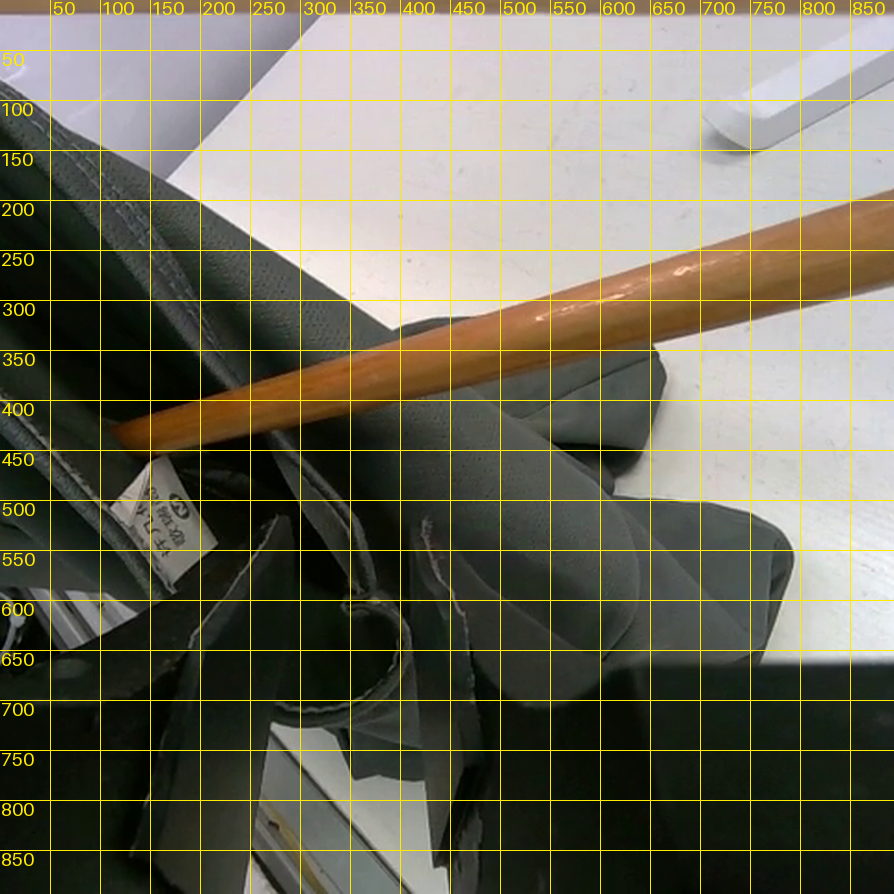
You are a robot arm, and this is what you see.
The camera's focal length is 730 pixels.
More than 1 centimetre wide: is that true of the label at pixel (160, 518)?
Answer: Yes
